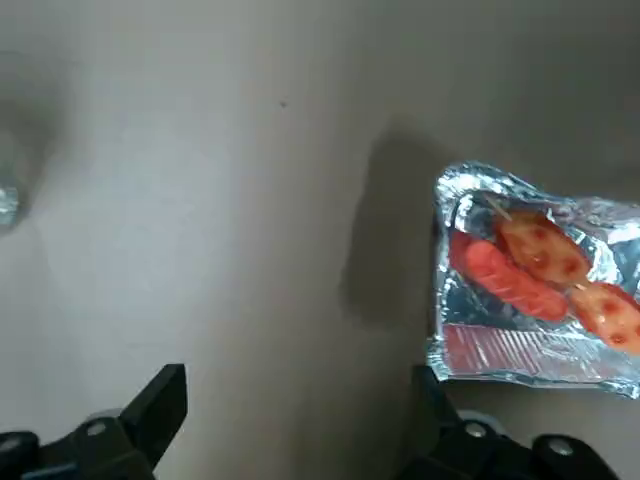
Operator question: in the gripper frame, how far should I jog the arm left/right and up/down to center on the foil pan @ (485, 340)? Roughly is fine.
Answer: Move 6 inches to the right and 2 inches down.
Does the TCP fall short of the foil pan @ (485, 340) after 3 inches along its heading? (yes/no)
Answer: yes
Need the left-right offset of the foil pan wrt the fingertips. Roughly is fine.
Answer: 6 inches to the right or so.
